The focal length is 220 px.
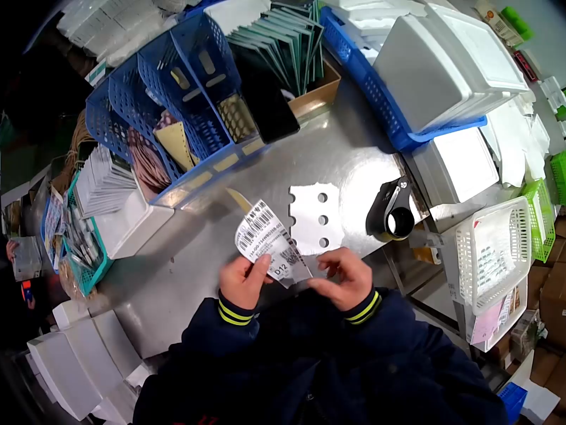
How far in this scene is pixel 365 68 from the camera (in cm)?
48.5

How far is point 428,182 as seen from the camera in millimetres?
512

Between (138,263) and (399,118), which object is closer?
(399,118)

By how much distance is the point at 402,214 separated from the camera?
1.600 feet

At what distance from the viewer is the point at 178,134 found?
0.428 metres

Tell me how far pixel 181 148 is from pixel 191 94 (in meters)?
0.209

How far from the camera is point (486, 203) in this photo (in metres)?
0.506

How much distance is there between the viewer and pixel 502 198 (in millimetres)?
510

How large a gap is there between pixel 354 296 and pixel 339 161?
0.378 m

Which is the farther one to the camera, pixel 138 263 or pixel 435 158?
pixel 138 263

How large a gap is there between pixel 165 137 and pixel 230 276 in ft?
1.181

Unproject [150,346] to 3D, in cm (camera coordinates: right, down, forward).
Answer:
(-46.7, 43.5, 53.3)

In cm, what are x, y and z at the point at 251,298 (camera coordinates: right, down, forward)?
(-4.7, 12.1, 29.1)

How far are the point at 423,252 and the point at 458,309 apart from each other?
0.640 meters

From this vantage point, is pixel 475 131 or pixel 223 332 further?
pixel 475 131

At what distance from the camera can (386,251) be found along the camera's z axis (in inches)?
42.01

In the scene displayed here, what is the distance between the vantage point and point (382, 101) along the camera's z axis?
0.501 metres

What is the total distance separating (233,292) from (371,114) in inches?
23.67

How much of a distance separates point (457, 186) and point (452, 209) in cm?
16.0

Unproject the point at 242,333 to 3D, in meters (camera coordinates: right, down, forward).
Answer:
(-0.062, 0.169, 0.271)

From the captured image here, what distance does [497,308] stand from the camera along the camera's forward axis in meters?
0.376
